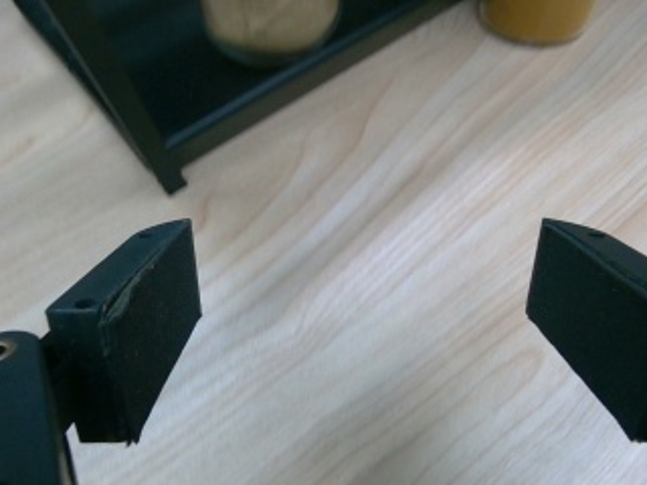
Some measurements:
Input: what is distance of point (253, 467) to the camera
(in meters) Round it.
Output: 0.13 m
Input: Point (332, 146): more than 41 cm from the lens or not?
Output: no
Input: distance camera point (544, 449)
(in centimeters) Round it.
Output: 12 cm
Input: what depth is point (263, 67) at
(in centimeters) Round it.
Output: 22 cm
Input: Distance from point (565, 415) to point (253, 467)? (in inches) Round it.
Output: 4 in
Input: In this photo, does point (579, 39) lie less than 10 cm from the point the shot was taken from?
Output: no
